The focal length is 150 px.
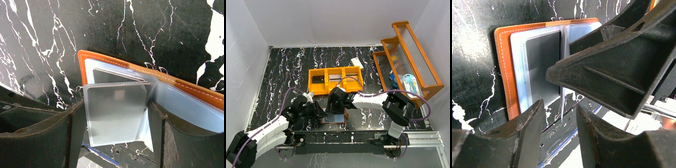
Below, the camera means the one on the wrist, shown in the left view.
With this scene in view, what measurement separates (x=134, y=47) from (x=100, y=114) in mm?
67

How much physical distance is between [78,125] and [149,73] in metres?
0.07

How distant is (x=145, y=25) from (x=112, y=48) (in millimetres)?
39

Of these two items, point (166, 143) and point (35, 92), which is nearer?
point (166, 143)

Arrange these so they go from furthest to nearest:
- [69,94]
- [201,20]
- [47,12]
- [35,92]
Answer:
1. [35,92]
2. [69,94]
3. [47,12]
4. [201,20]

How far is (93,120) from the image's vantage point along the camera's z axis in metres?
0.14

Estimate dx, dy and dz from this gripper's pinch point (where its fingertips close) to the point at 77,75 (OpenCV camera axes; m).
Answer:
(-0.048, -0.029, 0.047)

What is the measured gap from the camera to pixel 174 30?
0.10m

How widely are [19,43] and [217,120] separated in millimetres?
265

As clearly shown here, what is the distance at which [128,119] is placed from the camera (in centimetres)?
14.6

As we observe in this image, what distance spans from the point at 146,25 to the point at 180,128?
0.08 metres

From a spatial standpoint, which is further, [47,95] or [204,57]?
[47,95]

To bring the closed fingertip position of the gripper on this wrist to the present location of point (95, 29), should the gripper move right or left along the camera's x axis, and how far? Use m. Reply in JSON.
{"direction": "left", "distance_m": 0.021}

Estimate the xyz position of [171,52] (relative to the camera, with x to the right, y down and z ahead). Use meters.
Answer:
(0.045, -0.024, 0.112)

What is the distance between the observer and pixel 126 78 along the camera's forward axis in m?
0.14

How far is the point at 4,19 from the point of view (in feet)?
0.72

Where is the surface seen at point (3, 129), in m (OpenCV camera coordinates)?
(-0.118, 0.050, 0.176)

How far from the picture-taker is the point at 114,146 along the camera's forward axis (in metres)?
0.25

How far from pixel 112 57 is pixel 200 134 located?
0.343 feet

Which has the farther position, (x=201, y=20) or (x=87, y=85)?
(x=87, y=85)

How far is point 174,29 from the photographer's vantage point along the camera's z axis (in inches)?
4.02

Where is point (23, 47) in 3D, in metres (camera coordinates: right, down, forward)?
(-0.130, -0.054, 0.234)

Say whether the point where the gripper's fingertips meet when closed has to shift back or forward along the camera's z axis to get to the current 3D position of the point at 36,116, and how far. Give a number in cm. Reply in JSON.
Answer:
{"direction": "forward", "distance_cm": 1.9}

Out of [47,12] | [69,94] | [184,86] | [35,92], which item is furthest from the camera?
[35,92]

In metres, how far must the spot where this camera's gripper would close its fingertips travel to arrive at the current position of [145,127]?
0.04

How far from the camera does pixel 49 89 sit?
262 millimetres

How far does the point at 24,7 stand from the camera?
0.18m
